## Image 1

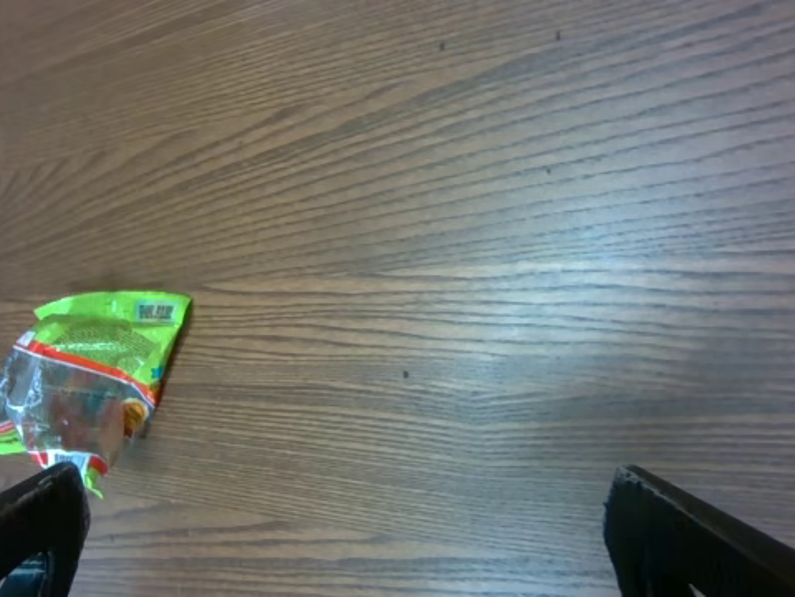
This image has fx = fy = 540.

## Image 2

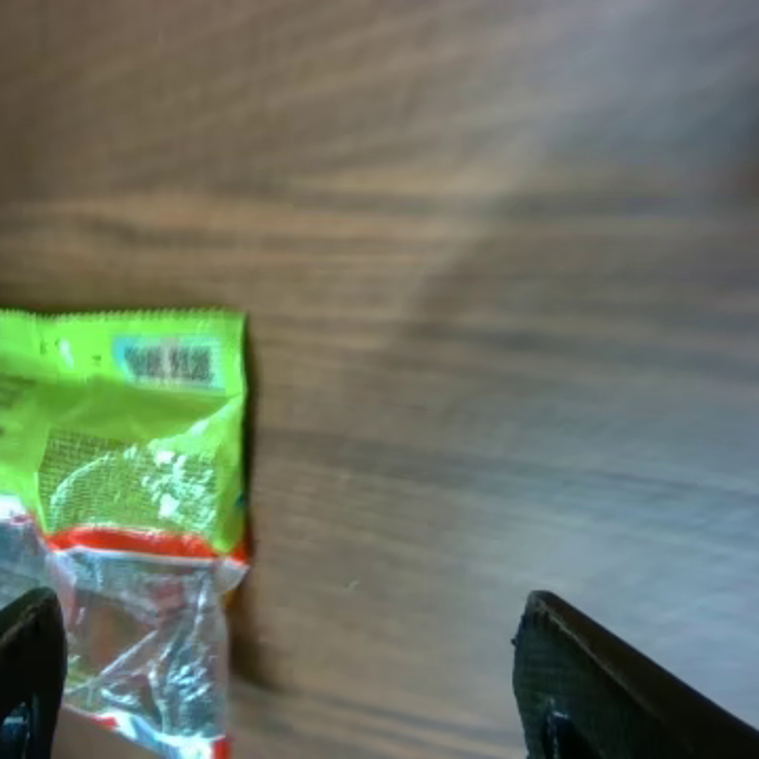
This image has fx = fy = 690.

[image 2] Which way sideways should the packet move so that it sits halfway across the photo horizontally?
right
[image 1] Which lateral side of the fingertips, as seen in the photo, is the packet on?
left
